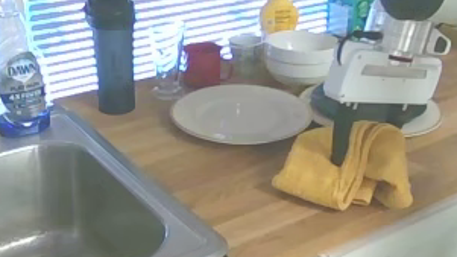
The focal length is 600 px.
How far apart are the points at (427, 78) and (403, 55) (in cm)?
8.7
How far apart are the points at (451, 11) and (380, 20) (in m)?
0.124
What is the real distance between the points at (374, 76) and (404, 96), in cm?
7.8
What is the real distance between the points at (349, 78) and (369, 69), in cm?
3.8
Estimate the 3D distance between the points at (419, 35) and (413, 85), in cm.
9.6
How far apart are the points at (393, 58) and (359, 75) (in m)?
0.058
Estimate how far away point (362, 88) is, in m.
0.827
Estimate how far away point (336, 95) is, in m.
0.816
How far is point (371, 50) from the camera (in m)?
0.810
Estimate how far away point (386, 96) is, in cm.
85.5
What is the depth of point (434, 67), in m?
0.878
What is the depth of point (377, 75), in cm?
83.2
